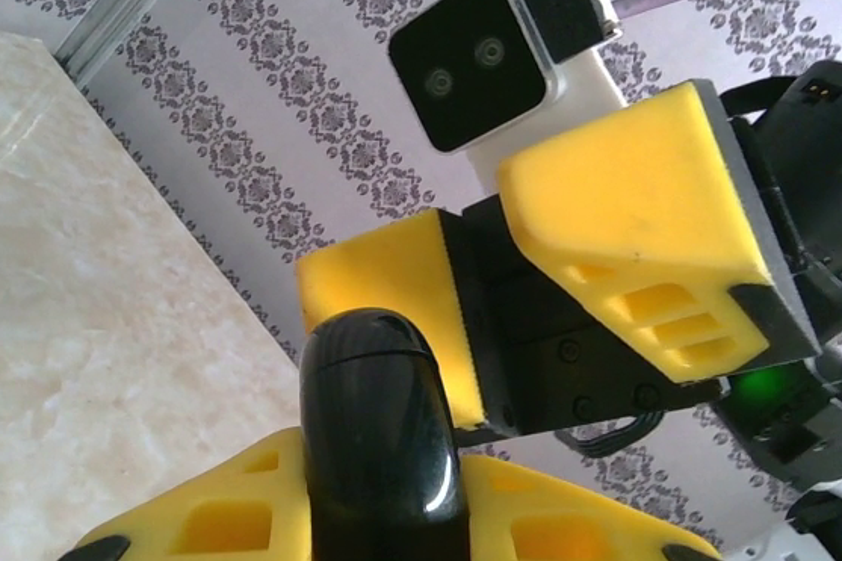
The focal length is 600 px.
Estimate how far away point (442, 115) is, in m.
0.184
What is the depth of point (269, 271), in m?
0.767
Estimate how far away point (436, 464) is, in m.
0.071
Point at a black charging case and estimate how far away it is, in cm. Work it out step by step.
Location: (372, 452)
Opposite edges: (305, 474), (459, 459)
Size in the image = √((459 - 305)² + (474 - 459)²) = 155 px
Physical size ≈ 1.9 cm
Distance = focal length · physical size / size in the image = 600 · 1.9 / 155 = 7.4 cm
